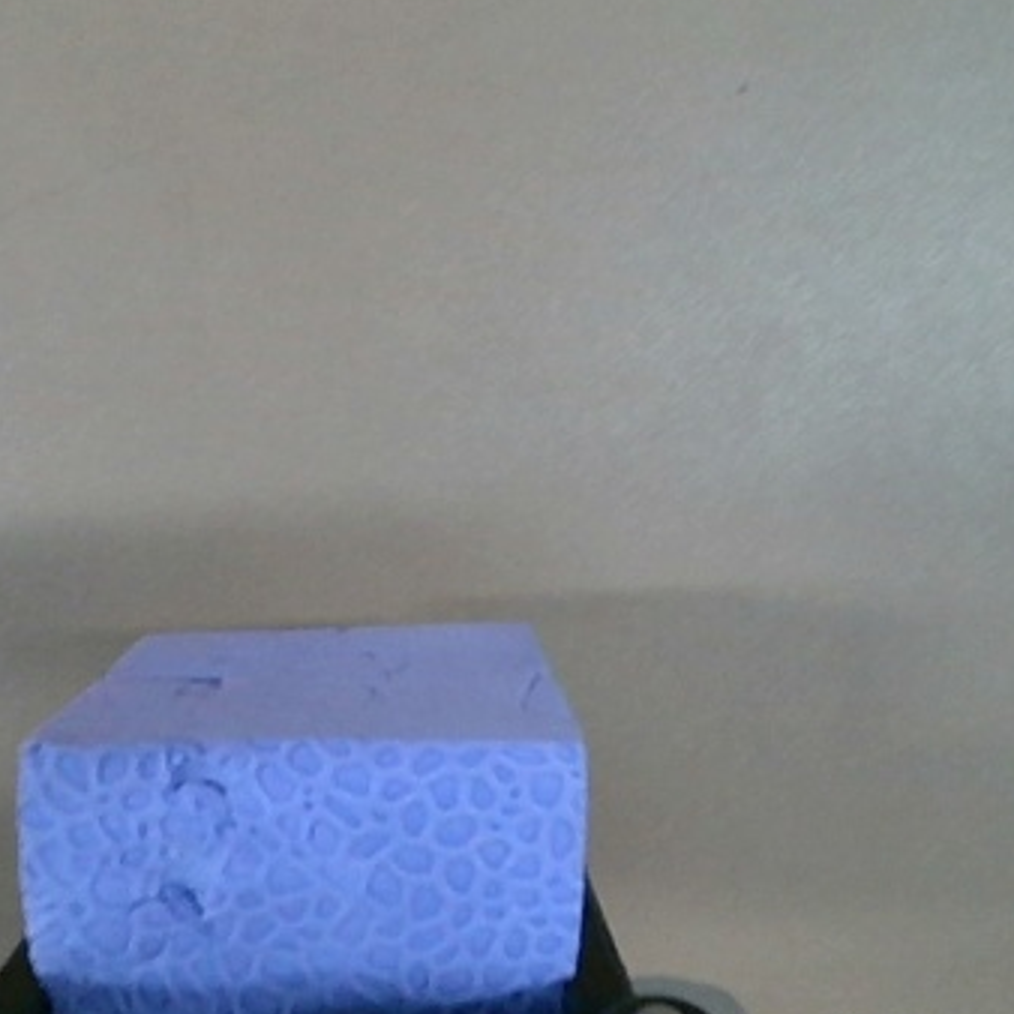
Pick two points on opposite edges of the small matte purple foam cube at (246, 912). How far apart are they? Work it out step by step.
True size ≈ 5.8 cm
Endpoints: (25, 912), (580, 912)
Size in pixels = 580 − 25 = 555 px
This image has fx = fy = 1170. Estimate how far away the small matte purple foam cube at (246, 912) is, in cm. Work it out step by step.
Distance from the camera = focal length × true size / size in pixels = 1170 × 5.8 / 555 = 12.2 cm
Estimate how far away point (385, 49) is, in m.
0.243
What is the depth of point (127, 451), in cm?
24.8
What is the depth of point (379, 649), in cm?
16.9
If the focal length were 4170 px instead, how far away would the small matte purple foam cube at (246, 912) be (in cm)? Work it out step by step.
Distance from the camera = focal length × true size / size in pixels = 4170 × 5.8 / 555 = 43.6 cm
